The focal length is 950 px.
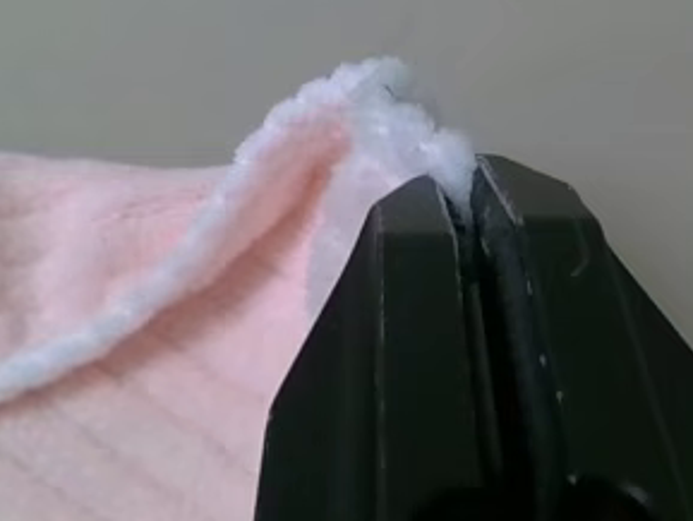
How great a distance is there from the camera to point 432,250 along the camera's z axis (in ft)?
0.245

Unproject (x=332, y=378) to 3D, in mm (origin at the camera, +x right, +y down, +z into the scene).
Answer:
(-1, 8, 69)

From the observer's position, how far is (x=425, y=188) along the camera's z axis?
89 mm

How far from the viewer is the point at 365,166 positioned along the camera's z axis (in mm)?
116

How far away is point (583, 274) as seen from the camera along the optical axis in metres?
0.072

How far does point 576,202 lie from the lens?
3.19 inches

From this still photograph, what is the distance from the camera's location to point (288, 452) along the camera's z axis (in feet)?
0.214

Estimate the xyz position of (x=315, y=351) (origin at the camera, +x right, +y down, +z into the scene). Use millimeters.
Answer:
(-2, 7, 71)

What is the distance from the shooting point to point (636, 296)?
0.071 metres

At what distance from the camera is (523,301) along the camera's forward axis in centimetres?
7.1

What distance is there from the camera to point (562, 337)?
6.7 cm

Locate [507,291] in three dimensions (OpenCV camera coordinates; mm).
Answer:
(13, 2, 75)
